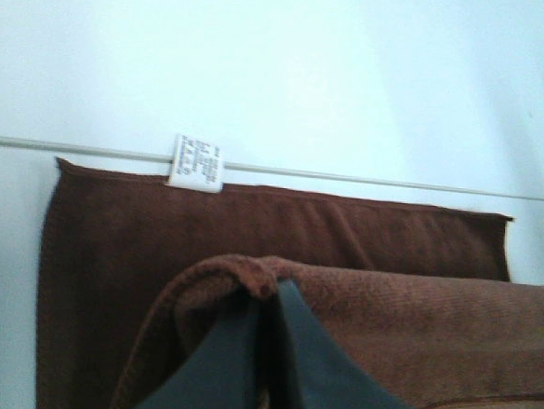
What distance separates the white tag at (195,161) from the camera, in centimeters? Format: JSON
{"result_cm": 23.9}
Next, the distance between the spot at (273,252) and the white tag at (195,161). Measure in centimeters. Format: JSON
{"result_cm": 6.4}
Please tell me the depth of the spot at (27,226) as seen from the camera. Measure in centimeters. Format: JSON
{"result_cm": 18.8}
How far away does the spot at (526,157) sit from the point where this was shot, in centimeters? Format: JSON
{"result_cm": 44.8}
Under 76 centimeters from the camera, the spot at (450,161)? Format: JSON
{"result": true}
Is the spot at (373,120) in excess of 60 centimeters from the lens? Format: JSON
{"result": false}
